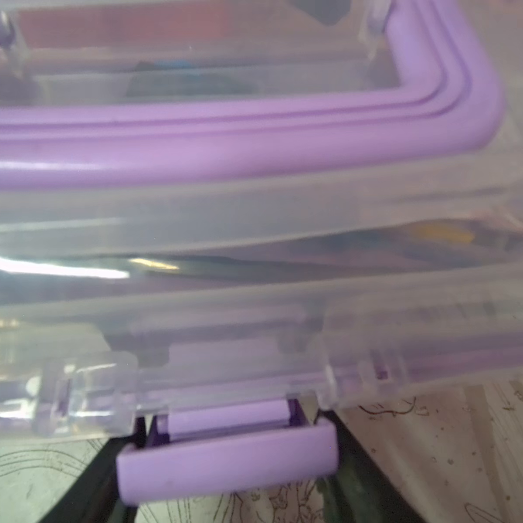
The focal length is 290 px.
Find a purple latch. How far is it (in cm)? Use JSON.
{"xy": [155, 465], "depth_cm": 6.6}
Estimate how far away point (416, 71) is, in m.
0.065
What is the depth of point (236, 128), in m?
0.057
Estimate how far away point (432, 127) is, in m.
0.062
